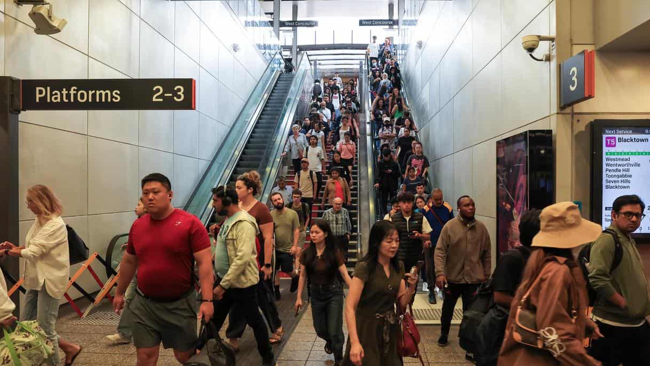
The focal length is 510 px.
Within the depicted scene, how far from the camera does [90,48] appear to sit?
8166mm

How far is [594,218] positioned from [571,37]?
2018 mm

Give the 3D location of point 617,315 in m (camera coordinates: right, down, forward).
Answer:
(2.02, 0.91, 3.52)

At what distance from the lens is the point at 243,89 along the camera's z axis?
1713 cm

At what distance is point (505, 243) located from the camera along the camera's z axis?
6461 millimetres

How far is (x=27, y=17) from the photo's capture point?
22.1 ft

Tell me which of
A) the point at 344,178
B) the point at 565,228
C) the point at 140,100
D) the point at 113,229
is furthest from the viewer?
the point at 344,178

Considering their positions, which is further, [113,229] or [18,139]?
[113,229]

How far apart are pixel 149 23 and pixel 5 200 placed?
5699 millimetres

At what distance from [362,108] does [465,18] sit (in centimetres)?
1229

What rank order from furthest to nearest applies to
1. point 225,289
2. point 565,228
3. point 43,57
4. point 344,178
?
point 344,178, point 43,57, point 225,289, point 565,228

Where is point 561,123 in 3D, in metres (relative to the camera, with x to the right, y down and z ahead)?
(2.58, -0.64, 5.55)

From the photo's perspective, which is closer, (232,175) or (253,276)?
(253,276)

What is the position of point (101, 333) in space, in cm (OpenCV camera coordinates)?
(-277, 186, 632)

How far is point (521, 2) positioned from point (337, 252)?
4401 mm

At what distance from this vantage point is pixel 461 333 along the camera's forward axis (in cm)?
345

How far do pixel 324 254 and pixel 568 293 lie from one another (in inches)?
110

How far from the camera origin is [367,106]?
1935cm

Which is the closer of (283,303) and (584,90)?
(584,90)

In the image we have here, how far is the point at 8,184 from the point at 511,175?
5.94 meters

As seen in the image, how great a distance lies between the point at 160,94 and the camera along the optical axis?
551 cm

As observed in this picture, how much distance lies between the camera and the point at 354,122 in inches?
590

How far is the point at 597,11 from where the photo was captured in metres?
5.57
